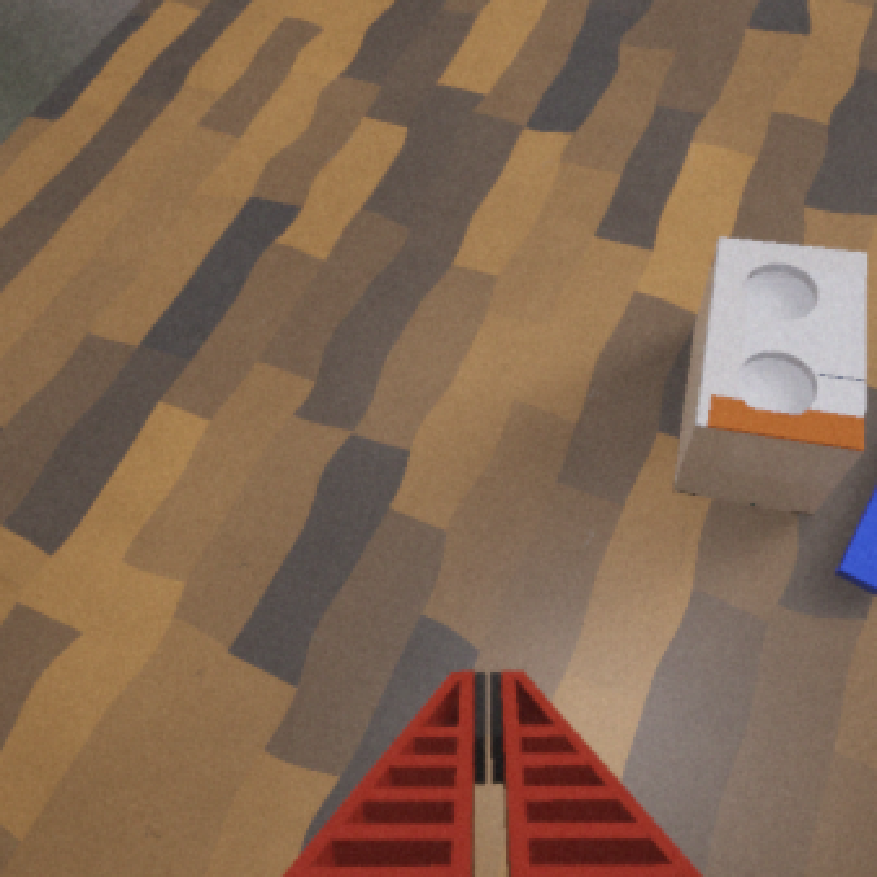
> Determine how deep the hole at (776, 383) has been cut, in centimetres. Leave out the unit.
0.4
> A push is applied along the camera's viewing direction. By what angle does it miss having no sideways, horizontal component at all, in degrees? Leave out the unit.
29
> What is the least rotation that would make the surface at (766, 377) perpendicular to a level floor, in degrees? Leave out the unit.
90
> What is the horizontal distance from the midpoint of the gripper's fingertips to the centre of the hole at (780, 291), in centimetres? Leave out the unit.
14.0
